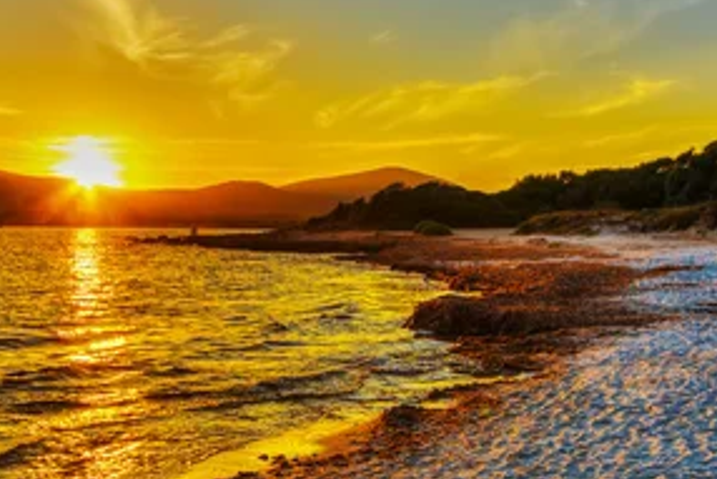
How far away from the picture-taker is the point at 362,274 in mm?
58285

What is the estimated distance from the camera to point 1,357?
24134mm

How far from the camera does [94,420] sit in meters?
16.4

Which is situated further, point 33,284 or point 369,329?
point 33,284

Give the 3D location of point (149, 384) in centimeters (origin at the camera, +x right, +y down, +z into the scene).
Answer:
(-582, 406, 2021)

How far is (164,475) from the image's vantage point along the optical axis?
12.8 m

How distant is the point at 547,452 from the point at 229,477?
5237 mm

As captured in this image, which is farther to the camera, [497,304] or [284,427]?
[497,304]

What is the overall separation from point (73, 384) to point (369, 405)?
8.48m

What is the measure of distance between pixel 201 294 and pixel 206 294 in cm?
35

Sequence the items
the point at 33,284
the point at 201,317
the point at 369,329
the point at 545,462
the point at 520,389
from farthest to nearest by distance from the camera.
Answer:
the point at 33,284 → the point at 201,317 → the point at 369,329 → the point at 520,389 → the point at 545,462

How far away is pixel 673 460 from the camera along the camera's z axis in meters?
11.3

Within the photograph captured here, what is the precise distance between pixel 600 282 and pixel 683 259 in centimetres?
1452

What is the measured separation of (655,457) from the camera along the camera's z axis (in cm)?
1144

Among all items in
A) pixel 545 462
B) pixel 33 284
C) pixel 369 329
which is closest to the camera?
pixel 545 462

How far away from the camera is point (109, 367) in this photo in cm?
2262

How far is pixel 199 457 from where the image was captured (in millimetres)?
13897

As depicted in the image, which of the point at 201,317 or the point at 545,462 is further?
the point at 201,317

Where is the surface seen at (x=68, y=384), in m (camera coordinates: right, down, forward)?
(-8.07, 4.07, 20.09)

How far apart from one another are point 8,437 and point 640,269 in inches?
1502

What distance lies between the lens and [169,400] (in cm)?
1848

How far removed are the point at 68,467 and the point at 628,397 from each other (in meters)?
10.9

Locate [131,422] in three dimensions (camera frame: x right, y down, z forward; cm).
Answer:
(-509, 411, 1622)
